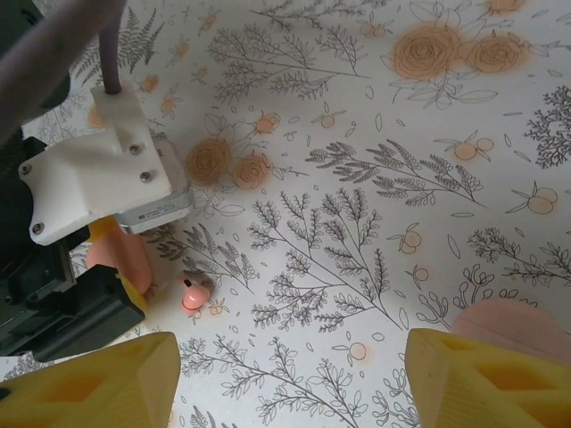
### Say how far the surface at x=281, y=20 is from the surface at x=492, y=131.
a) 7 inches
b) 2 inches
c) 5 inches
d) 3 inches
a) 7 inches

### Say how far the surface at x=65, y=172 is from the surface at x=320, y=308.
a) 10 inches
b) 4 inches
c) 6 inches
c) 6 inches

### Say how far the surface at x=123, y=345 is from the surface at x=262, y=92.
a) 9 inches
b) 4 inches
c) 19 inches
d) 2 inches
a) 9 inches

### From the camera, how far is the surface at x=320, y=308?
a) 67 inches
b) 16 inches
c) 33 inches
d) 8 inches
d) 8 inches

